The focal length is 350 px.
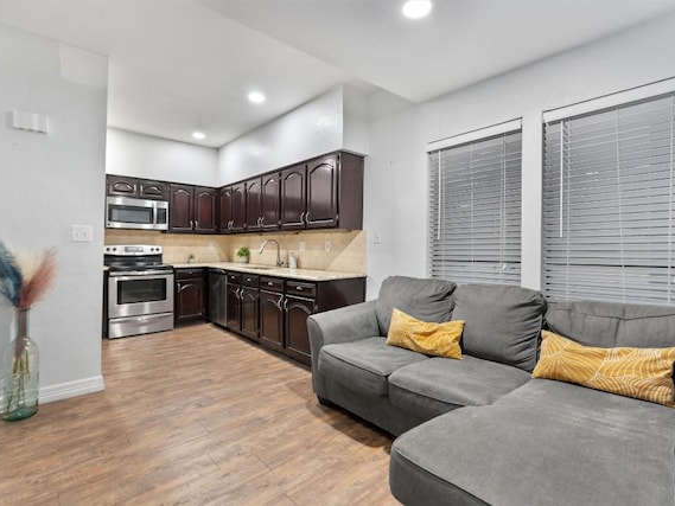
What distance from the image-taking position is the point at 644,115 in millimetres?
2126

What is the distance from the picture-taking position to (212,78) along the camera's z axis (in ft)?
10.6

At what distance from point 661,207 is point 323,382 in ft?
7.67

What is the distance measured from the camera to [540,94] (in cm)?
250

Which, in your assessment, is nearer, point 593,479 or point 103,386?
point 593,479

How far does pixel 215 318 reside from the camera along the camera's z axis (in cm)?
493

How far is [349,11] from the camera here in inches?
77.7

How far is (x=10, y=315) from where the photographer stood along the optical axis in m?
2.43

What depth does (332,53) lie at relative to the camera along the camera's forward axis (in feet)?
7.85

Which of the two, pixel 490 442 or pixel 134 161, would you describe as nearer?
pixel 490 442

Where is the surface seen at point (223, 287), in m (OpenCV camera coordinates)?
(-1.53, 0.46, 4.72)

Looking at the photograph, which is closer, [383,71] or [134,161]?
[383,71]

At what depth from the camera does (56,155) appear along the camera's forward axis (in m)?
2.59

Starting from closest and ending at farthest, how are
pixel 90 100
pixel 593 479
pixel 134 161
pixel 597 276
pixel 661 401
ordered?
pixel 593 479 → pixel 661 401 → pixel 597 276 → pixel 90 100 → pixel 134 161

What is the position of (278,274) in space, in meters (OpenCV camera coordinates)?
(-0.62, 0.22, 3.65)

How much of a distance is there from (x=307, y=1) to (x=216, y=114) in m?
2.62

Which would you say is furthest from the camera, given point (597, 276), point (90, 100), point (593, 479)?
point (90, 100)

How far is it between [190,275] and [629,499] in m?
4.97

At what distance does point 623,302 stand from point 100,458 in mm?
3085

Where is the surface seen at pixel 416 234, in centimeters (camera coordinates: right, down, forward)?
(73, -17, 323)

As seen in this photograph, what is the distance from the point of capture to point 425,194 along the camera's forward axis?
3.17 meters

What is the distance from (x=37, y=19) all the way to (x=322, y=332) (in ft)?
9.43

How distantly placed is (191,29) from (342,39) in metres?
1.12
